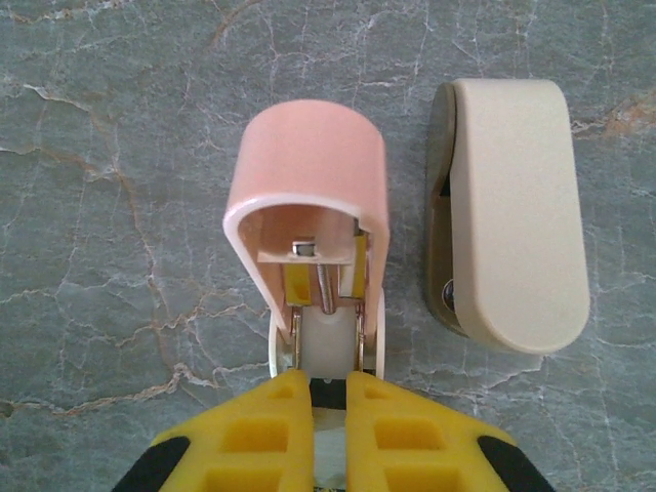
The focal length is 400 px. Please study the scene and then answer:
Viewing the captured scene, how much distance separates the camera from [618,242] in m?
0.113

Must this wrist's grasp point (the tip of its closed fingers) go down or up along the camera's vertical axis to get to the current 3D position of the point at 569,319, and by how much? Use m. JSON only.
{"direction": "up", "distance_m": 0.021}

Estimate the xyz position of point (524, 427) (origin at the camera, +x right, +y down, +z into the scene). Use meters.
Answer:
(0.054, 0.053, 0.113)

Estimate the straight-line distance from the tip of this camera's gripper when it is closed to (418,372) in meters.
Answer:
0.033

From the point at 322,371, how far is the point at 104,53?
119 mm

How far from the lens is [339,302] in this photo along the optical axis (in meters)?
0.091

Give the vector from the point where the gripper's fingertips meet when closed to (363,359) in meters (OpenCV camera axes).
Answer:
(0.007, -0.007, 0.002)

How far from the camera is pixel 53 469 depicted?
121 mm

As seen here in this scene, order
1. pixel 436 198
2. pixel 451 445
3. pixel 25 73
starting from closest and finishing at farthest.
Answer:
pixel 451 445 → pixel 436 198 → pixel 25 73

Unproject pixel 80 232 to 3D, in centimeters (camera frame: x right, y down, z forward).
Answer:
(-7.9, -0.3, 12.4)

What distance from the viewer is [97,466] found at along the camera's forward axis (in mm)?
120

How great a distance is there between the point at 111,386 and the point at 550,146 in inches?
5.33

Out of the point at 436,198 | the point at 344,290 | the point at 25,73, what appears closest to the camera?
the point at 344,290

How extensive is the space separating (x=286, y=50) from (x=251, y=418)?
0.104m

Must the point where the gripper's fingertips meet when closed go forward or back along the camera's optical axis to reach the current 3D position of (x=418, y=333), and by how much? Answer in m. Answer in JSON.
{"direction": "forward", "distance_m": 0.022}

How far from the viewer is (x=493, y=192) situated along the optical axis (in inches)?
3.16

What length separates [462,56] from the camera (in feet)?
0.388

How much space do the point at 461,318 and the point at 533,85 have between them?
5.4 centimetres

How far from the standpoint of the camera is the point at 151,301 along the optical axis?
12.1cm

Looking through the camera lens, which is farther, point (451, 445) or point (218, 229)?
point (218, 229)

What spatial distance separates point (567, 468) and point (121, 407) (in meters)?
0.131

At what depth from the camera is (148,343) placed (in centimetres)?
12.1

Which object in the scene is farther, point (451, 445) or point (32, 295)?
point (32, 295)

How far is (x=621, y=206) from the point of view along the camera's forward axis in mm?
113

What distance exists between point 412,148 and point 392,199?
16 millimetres

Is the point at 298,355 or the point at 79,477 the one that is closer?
the point at 298,355

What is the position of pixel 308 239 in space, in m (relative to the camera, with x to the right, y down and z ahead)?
(-0.004, -0.001, 0.061)
